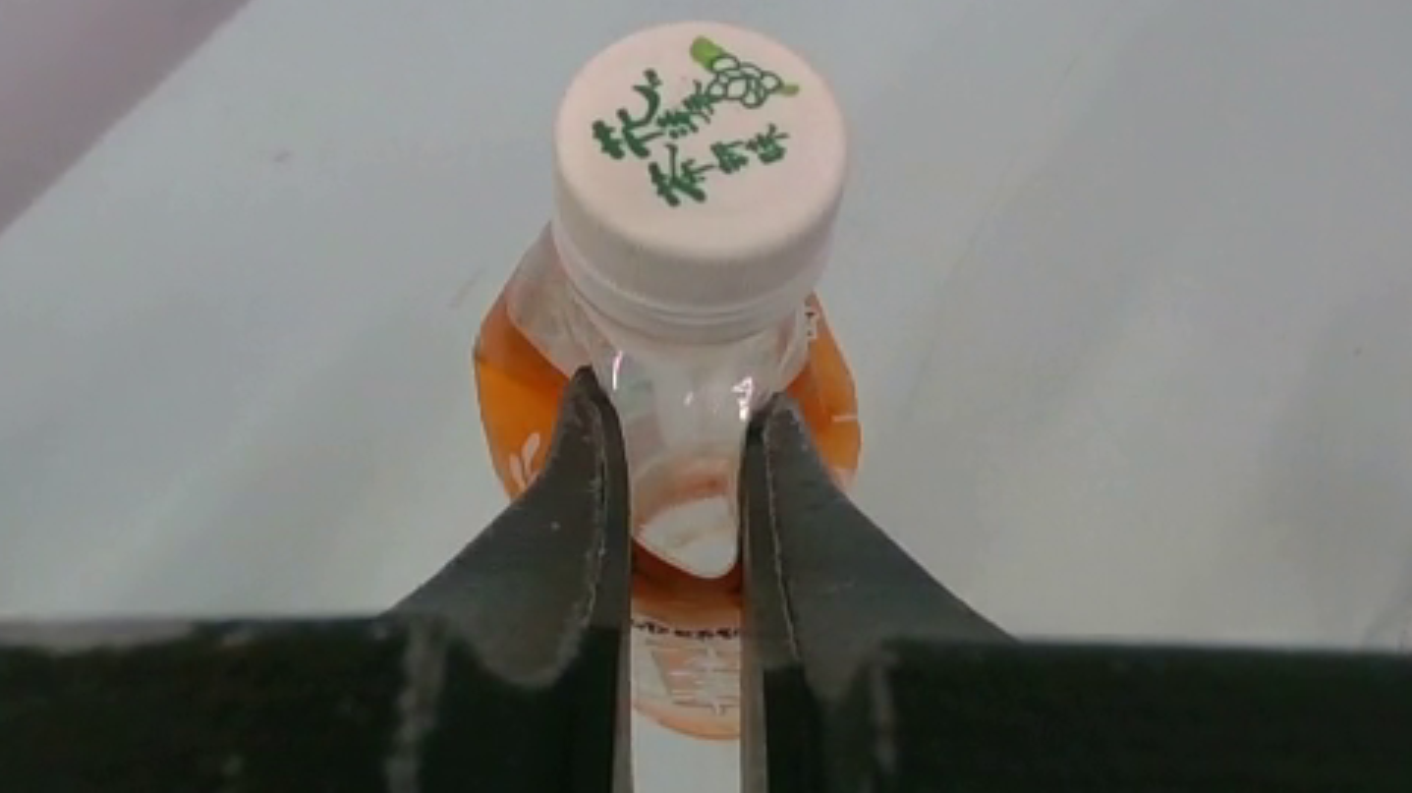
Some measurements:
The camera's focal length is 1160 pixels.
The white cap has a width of 1.1 inches.
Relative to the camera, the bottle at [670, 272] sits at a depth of 4.3 inches.
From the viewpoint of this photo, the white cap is 4.4 inches away.
